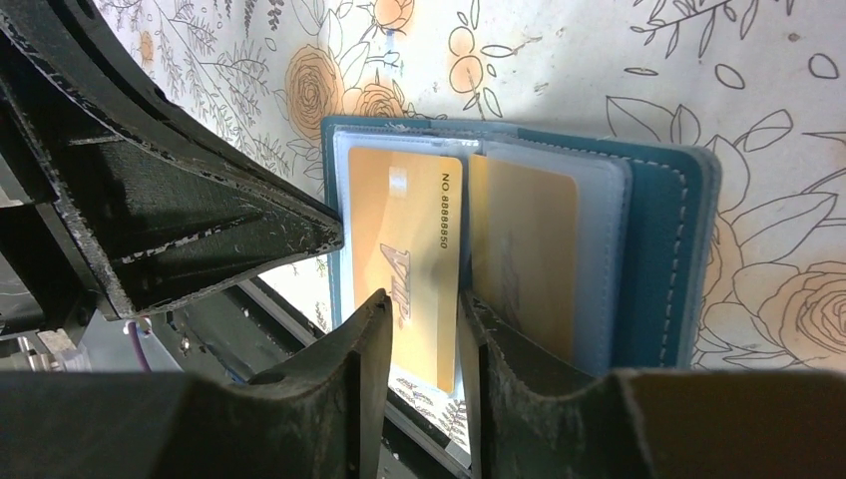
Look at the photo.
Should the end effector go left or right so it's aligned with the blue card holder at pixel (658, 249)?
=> Right
